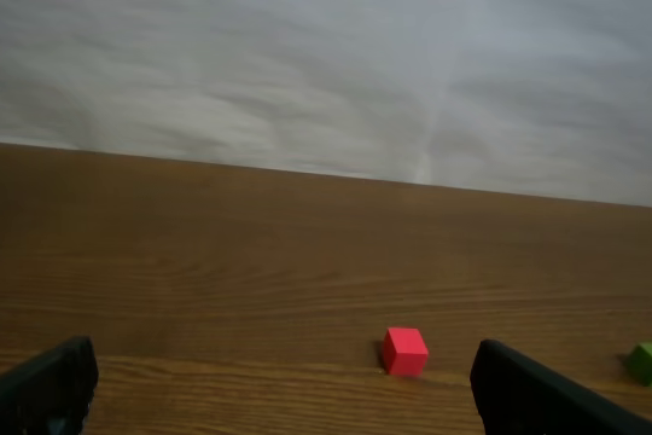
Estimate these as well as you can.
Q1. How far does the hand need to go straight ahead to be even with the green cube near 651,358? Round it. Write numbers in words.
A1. Nineteen centimetres

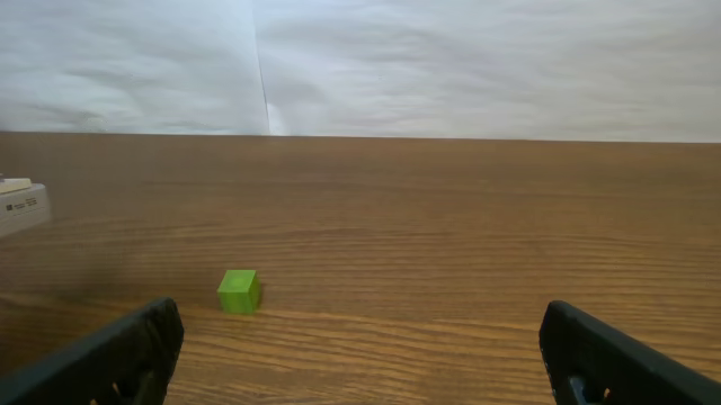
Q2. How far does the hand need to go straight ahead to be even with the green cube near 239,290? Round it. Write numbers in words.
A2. Sixteen centimetres

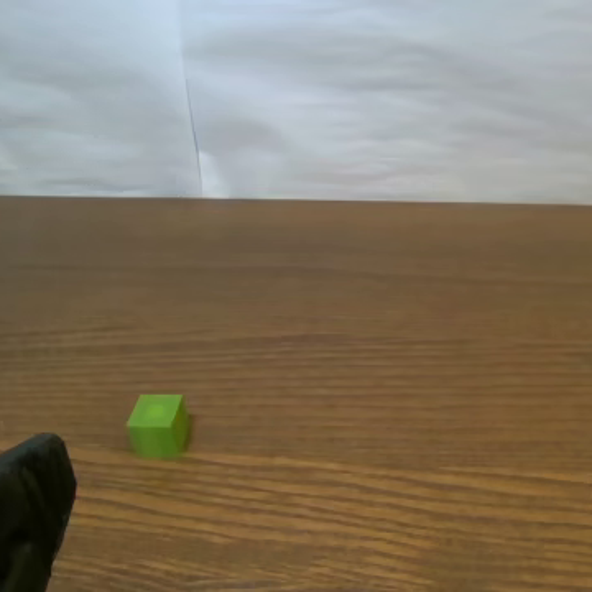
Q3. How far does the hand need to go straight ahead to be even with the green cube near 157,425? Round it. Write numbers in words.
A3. Sixteen centimetres

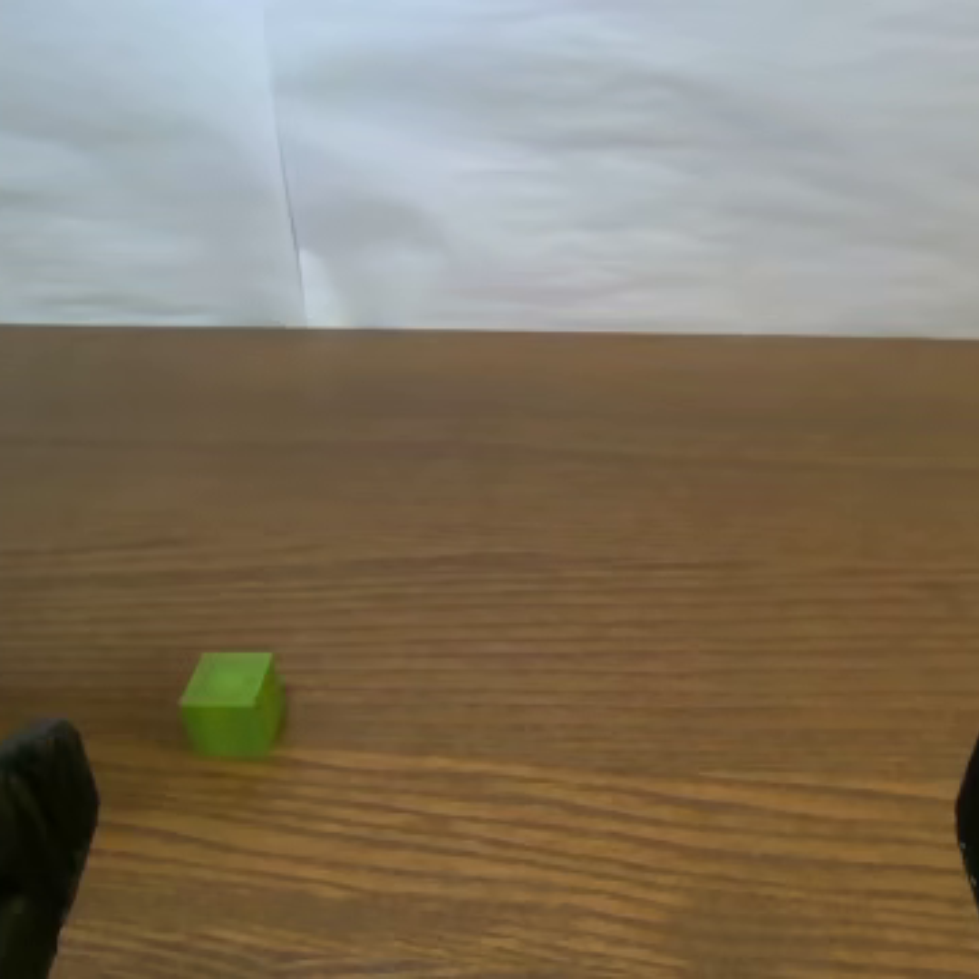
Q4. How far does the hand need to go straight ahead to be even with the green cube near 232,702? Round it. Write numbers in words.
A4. Sixteen centimetres

